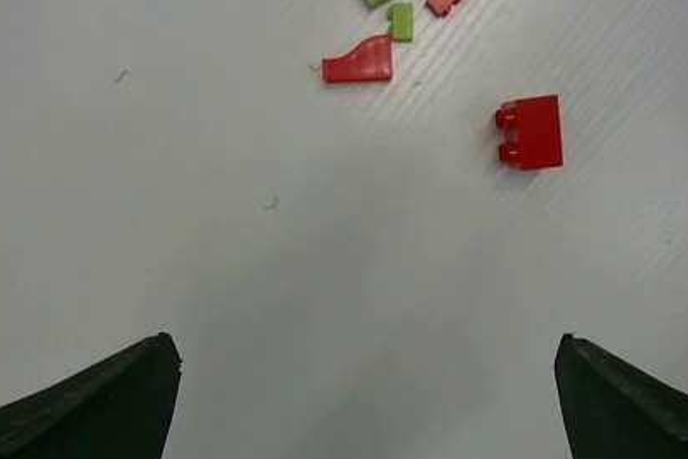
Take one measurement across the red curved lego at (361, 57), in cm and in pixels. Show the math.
True size ~ 3.1 cm
Opposite edges: (323, 59), (391, 57)
Size in the image = sqrt((391 - 323)**2 + (59 - 57)**2) = 68 px
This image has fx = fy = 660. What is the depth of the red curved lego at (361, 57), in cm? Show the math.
Depth = focal length * true size / size in the image = 660 * 3.1 / 68 = 30.1 cm
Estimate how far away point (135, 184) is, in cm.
32.1
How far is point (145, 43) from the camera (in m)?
0.308
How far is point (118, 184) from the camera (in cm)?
32.1
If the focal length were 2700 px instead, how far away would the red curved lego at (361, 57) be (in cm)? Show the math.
Depth = focal length * true size / size in the image = 2700 * 3.1 / 68 = 123.1 cm
